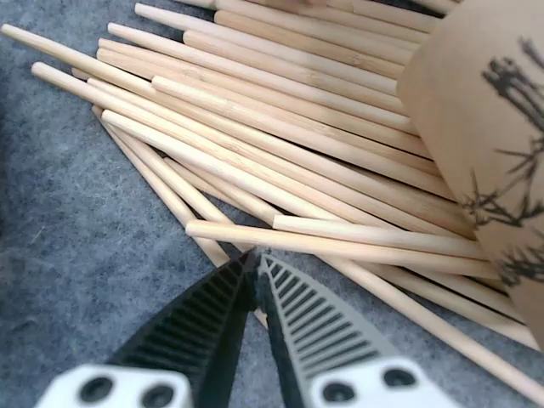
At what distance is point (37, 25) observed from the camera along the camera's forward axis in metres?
0.148

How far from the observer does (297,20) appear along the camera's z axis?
135 millimetres

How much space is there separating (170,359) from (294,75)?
96 millimetres

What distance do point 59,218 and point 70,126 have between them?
34 mm

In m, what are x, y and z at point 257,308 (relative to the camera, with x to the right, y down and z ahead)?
(-0.005, 0.033, 0.122)

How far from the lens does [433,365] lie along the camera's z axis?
12.8 cm

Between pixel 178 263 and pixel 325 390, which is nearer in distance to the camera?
pixel 325 390

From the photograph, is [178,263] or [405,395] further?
[178,263]

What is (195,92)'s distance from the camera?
12.8 cm

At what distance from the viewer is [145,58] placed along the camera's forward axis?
0.444ft

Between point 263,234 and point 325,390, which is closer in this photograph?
point 325,390

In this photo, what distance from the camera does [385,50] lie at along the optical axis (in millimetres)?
130

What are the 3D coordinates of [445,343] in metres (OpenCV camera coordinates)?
(0.058, 0.046, 0.128)

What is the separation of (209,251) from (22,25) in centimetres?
11.5

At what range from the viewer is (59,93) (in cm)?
14.5

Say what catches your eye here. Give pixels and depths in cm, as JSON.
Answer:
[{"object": "wooden chopsticks", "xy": [280, 152], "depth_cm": 12.8}]

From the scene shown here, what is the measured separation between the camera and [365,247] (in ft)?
0.394

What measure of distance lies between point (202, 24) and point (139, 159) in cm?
5.3
